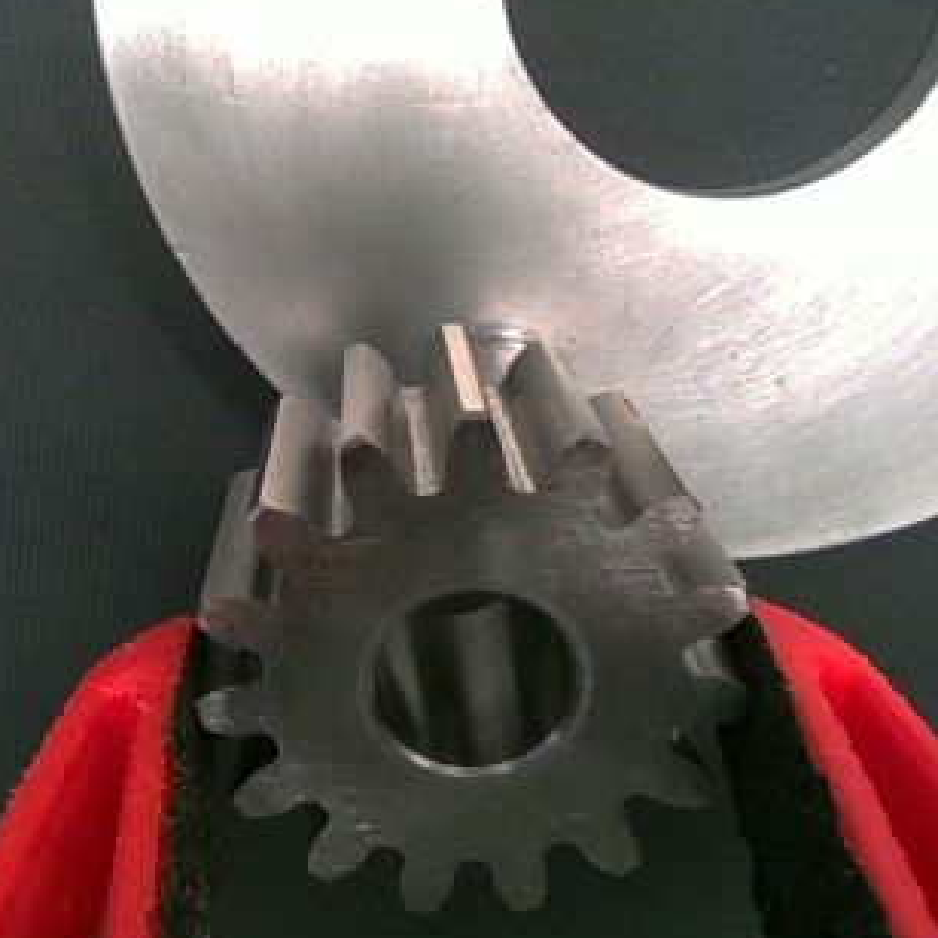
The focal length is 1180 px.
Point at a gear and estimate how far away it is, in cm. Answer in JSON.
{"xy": [473, 586], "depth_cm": 8.3}
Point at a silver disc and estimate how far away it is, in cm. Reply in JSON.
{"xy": [854, 348], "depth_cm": 13.2}
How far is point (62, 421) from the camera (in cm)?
14.4
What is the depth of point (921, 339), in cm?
13.2
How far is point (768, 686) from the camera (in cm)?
8.2
